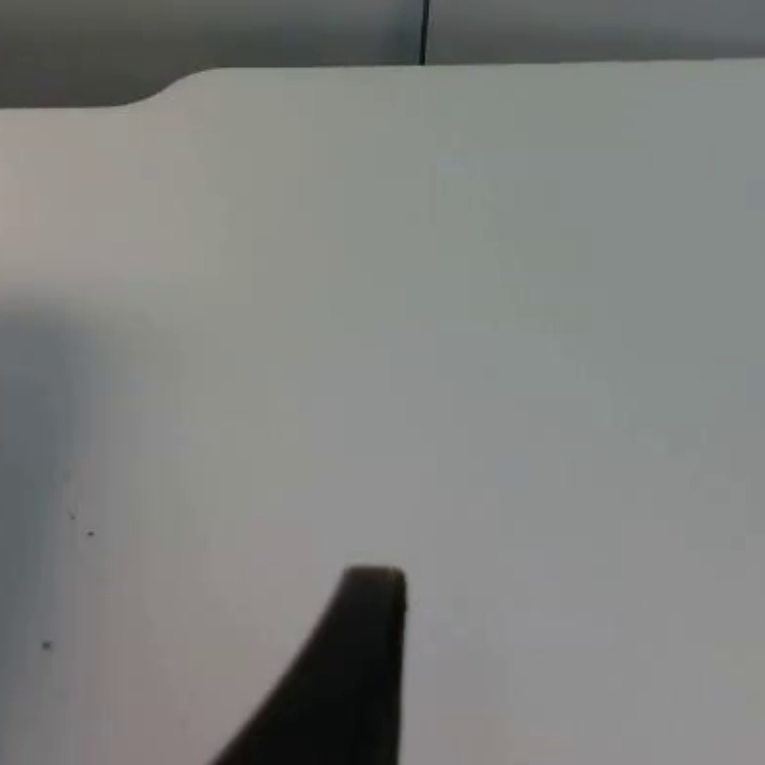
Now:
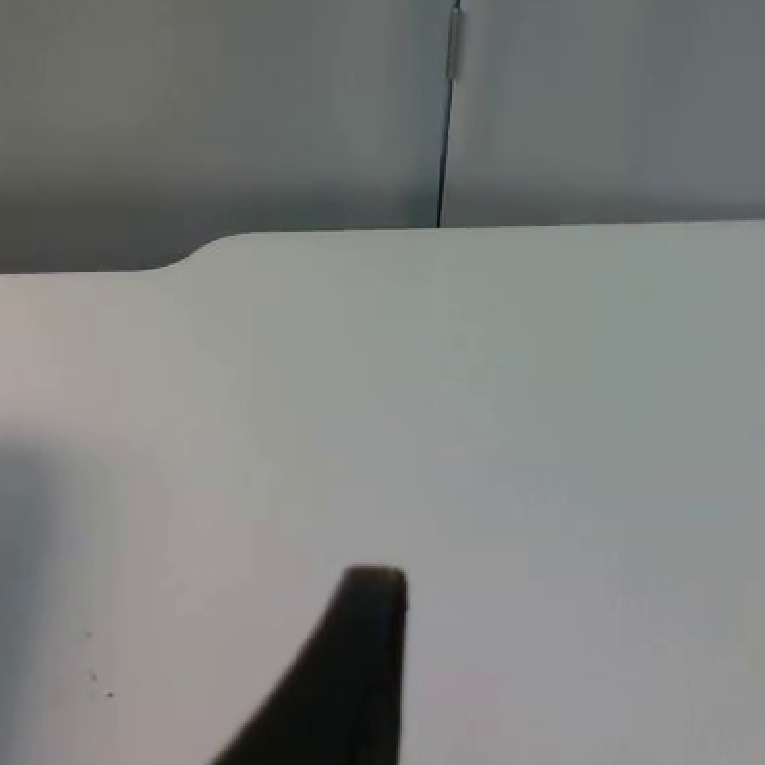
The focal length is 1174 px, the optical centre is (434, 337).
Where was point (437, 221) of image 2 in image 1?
[421, 57]
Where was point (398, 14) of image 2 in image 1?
out of view
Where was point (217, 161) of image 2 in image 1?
out of view
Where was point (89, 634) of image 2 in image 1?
[67, 472]
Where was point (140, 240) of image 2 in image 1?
[110, 76]
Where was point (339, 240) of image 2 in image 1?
[317, 77]
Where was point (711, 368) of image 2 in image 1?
[701, 210]
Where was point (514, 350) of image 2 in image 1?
[499, 192]
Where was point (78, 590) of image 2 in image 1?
[54, 429]
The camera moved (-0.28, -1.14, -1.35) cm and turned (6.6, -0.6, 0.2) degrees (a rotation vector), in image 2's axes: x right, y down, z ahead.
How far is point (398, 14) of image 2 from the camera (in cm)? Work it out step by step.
Same point in image 1: out of view, so can't triangulate
Depth by eye ≈ 60.9 cm
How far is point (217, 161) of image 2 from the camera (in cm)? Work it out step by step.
Same point in image 1: out of view, so can't triangulate
Depth by eye ≈ 67.6 cm
